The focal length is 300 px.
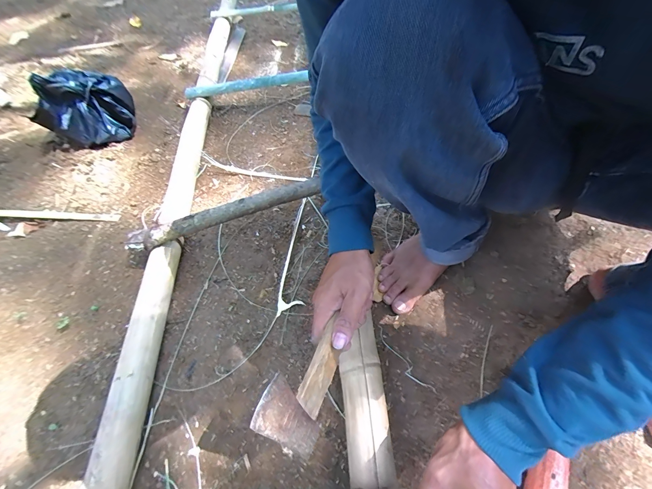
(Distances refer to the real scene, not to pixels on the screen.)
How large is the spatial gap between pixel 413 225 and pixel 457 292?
0.485ft

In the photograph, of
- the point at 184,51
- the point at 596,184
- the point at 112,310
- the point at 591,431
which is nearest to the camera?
the point at 591,431

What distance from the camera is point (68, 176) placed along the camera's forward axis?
2.215 feet

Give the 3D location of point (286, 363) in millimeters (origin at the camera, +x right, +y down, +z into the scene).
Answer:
(-60, 179, 452)

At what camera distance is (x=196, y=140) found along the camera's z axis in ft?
2.344

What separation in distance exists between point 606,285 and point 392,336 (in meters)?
0.320

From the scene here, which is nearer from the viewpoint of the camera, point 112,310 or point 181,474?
point 181,474

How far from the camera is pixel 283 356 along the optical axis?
45.6cm

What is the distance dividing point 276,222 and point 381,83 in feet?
1.459

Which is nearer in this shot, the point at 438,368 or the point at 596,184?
the point at 596,184

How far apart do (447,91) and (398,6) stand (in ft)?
0.167

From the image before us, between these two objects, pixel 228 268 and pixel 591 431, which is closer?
pixel 591 431

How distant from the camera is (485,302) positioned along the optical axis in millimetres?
491

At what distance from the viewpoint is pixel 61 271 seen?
1.811ft

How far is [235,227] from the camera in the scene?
589mm

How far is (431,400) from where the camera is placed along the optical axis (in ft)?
1.340

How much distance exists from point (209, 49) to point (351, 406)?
1.015 metres

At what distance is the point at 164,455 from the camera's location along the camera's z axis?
0.413 meters

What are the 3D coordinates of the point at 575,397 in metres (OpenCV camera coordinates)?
(0.198, 0.121, 0.237)

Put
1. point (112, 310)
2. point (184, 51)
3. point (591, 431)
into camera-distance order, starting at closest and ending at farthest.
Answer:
point (591, 431), point (112, 310), point (184, 51)

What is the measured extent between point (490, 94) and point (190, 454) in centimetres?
53.4

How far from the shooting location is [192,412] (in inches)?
17.03

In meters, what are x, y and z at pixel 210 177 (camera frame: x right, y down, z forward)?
(-0.261, -0.151, 0.677)
